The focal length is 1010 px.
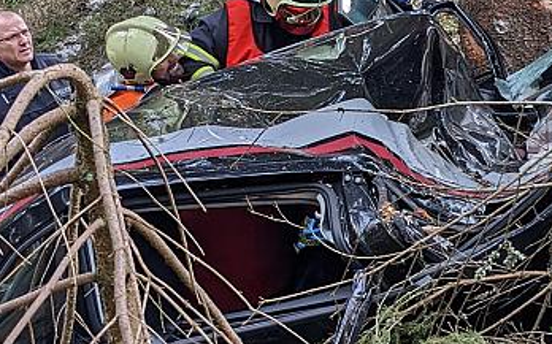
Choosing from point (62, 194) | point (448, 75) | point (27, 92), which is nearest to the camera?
point (27, 92)

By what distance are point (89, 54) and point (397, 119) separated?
17.2 ft

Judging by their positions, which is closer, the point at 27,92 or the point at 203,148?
the point at 27,92

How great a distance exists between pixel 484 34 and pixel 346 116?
1.39m

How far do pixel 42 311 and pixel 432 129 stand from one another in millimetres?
1839

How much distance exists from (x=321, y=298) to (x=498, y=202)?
2.37 feet

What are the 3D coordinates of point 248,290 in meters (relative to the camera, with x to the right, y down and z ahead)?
(-0.11, 0.48, 4.18)

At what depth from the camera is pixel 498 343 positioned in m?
3.42

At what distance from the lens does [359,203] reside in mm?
3530

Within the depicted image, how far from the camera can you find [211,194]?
3.53 meters

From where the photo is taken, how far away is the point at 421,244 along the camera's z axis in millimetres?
3337

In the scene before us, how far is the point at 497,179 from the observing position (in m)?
4.12

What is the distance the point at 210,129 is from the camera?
148 inches

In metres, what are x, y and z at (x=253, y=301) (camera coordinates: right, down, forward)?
(-0.09, 0.51, 4.07)

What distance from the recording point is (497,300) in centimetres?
358

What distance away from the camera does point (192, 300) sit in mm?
4073

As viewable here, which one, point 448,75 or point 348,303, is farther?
point 448,75

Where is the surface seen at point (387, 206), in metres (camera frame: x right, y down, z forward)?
(0.39, 0.12, 3.56)

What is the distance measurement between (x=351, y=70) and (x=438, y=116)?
0.48 metres

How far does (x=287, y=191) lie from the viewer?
11.9 ft

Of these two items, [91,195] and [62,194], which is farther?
[62,194]

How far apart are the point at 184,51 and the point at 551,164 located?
6.78 ft

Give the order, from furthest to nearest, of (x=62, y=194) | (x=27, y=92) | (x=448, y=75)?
1. (x=448, y=75)
2. (x=62, y=194)
3. (x=27, y=92)
